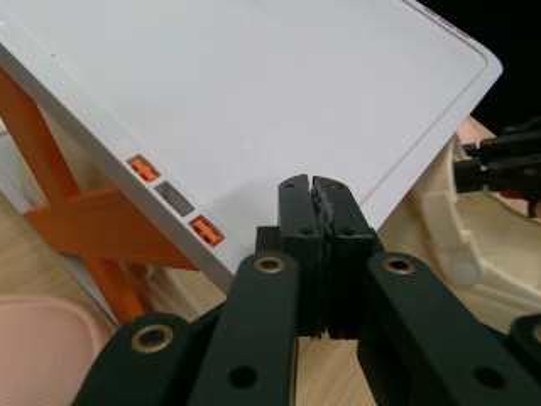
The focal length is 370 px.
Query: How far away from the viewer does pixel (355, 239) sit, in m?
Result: 0.077 m.
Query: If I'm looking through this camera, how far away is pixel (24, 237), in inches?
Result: 10.0 in.
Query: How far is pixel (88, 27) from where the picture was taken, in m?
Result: 0.138 m.
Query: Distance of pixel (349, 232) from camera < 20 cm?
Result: Yes.
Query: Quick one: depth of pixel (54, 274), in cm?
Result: 24.7 cm.
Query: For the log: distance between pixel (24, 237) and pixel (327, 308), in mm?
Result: 252 mm.
